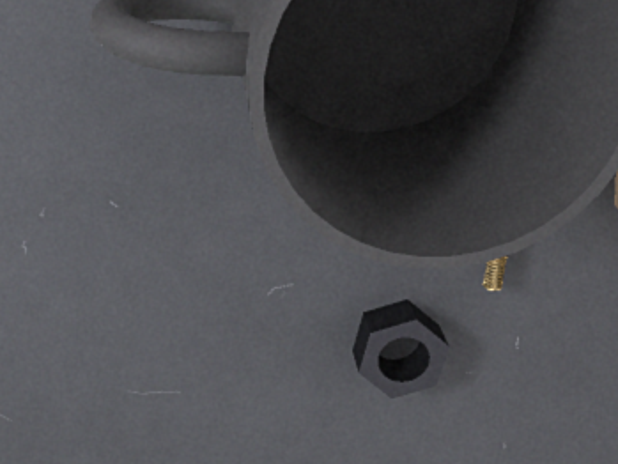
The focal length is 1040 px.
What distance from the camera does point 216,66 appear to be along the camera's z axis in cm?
22.7

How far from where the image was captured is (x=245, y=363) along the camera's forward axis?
35.1cm

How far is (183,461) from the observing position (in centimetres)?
36.5

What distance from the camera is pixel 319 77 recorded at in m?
0.307

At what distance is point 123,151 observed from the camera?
1.029 feet

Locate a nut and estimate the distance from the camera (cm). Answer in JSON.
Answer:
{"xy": [408, 367], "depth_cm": 35.0}
